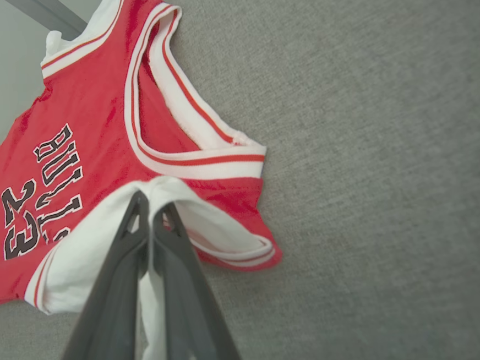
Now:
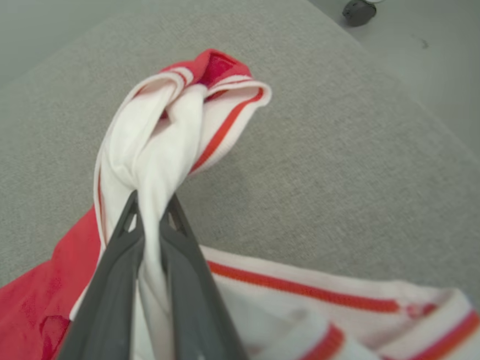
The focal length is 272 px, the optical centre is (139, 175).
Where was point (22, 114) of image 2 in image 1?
out of view
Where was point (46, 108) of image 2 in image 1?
out of view
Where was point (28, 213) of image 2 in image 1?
[270, 49]
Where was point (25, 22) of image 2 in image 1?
out of view
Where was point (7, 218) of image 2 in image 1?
[232, 65]
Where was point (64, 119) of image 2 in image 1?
out of view
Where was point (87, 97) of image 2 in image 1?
out of view
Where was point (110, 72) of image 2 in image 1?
out of view
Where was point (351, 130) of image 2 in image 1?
out of view
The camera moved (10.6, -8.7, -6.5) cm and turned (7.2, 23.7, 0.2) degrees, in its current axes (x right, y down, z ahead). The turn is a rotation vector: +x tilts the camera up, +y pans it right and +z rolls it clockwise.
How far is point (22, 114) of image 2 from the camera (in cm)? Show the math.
In image 1: out of view, so can't triangulate
Estimated depth ≈ 30.5 cm
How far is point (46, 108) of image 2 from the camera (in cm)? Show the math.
In image 1: out of view, so can't triangulate
Estimated depth ≈ 29.5 cm
